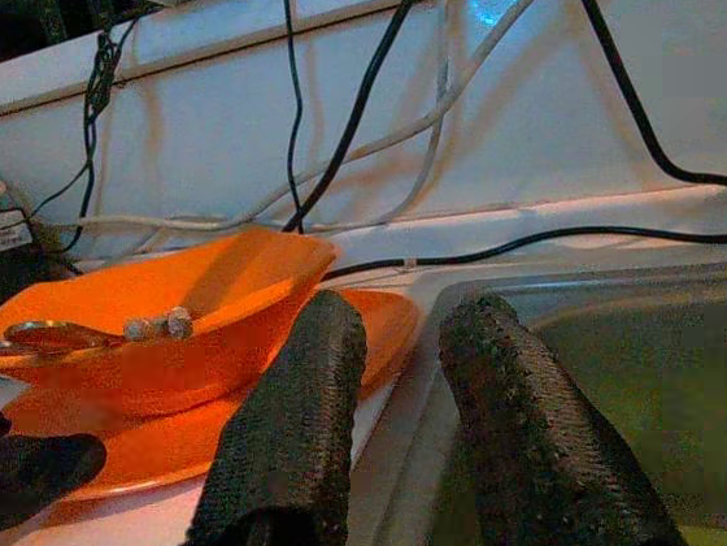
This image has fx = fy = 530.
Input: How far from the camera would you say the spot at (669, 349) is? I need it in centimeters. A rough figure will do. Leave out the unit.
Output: 29
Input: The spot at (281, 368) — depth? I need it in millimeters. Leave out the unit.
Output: 76
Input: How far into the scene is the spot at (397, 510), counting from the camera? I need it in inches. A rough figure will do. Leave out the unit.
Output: 7
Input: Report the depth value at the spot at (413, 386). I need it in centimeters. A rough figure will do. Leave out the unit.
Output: 24
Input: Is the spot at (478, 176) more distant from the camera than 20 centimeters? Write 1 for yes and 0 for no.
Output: 1
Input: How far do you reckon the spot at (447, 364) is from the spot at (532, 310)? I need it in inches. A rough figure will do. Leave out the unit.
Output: 9
